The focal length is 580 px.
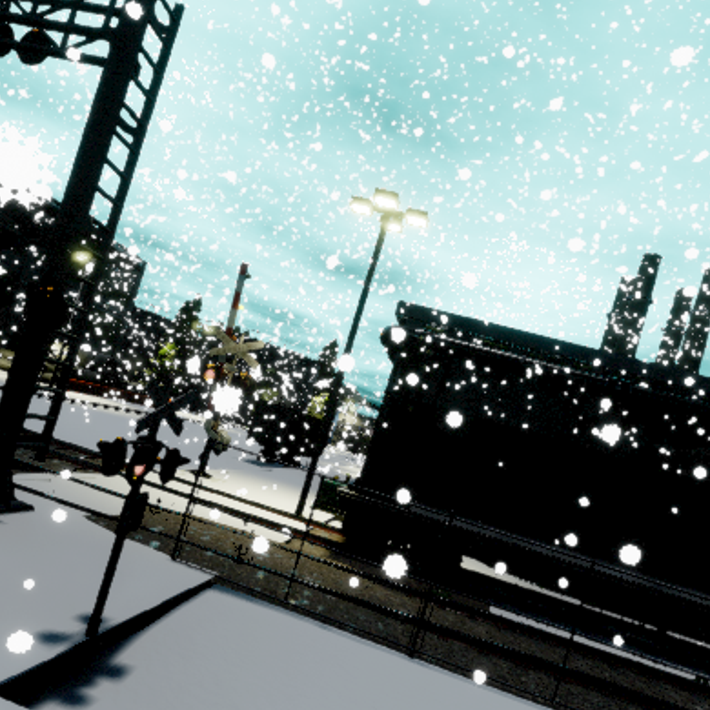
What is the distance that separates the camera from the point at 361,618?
29.3ft

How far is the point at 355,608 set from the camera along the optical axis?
919 cm

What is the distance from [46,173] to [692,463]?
2873cm

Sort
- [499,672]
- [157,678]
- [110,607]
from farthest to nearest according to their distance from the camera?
[499,672], [110,607], [157,678]

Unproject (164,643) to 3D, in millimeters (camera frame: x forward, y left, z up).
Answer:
(6589, 2299, -3510)

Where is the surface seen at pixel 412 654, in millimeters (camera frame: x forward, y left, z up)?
(8146, -839, -4458)

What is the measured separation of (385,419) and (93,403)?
103 ft

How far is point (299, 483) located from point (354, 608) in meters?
17.9

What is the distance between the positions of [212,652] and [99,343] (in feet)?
197

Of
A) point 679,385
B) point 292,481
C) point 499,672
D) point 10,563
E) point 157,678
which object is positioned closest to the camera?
point 157,678

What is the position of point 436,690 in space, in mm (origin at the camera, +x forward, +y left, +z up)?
(7283, -1070, -4493)

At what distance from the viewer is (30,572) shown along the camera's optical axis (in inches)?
270

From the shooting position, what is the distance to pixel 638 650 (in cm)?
1243

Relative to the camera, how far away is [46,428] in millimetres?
9621

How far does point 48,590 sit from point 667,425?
98.8 ft

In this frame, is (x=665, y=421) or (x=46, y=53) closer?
(x=46, y=53)

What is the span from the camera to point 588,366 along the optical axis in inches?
1224

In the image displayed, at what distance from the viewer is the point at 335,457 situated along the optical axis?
238ft

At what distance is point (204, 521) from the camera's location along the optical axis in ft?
39.9

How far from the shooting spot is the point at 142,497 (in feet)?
19.6

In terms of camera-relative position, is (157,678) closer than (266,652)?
Yes

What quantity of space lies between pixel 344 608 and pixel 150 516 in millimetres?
4845

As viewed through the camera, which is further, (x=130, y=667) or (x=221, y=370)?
(x=221, y=370)
